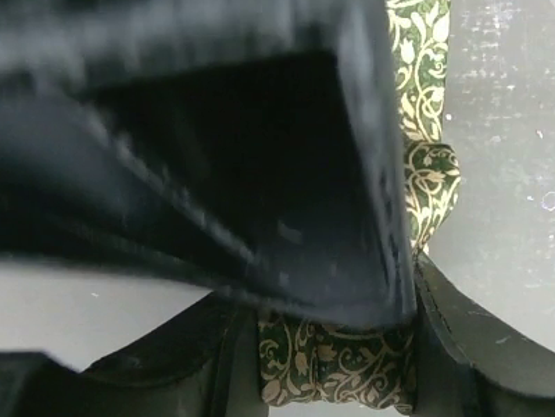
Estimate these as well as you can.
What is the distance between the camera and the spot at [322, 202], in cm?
The camera is 7.2 cm from the spot at [322, 202].
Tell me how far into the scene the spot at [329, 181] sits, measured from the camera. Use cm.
It's roughly 6.9 cm from the lens.
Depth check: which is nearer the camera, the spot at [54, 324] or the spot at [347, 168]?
The spot at [347, 168] is closer to the camera.
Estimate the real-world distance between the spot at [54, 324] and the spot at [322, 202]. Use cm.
Just about 13.4 cm.
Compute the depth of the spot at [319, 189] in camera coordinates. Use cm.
7.0 cm, roughly.
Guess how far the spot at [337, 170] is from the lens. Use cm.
Approximately 6.8 cm.
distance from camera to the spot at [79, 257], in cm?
It's about 7.7 cm away.
